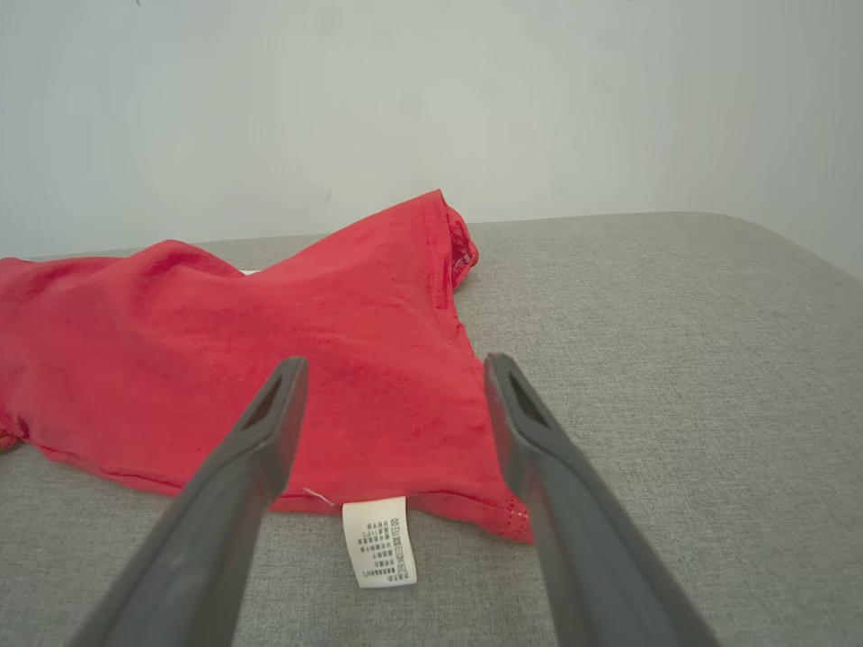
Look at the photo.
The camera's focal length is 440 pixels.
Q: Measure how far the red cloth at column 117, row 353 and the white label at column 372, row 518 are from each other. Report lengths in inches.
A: Close to 6.6 inches.
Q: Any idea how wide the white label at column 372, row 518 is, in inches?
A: That'd be about 0.9 inches.
